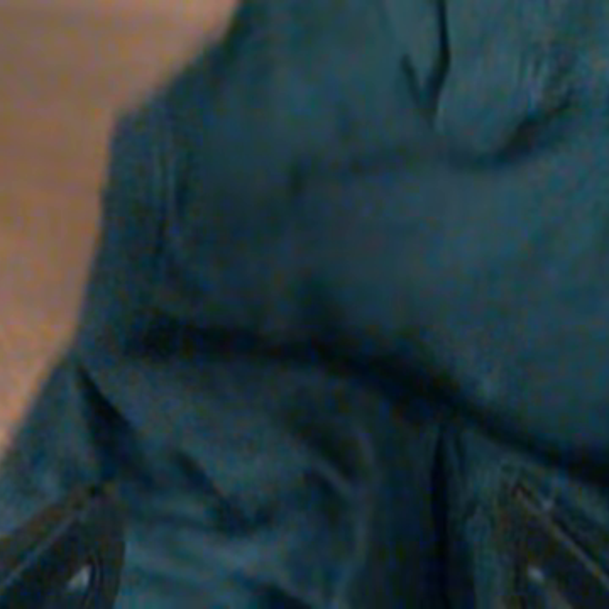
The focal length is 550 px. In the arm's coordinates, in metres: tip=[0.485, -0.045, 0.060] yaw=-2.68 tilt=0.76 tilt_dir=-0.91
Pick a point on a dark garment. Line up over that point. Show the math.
Dark garment: at (471, 293)
Where the gripper would land: (350, 486)
Gap right in the picture ≈ 0.036 m
Gap up in the picture ≈ 0.055 m
Picture right, in the arm's axes = (cos(yaw), sin(yaw)) = (cos(-2.68), sin(-2.68)) = (-0.895, -0.445)
Picture up, in the arm's axes = (-sin(yaw), cos(yaw)) = (0.445, -0.895)
Move = gap right × picture right + gap up × picture up = 0.036 × (-0.895, -0.445) + 0.055 × (0.445, -0.895) = (-0.008, -0.065) m
Target = tip + move = (0.485, -0.045) + (-0.008, -0.065) = (0.477, -0.110) m
Length of the move = √((-0.008)² + (-0.065)²) = 0.065 m
Lined up to begin with (within 0.02 m)? 0.065 ≥ 0.02, so no
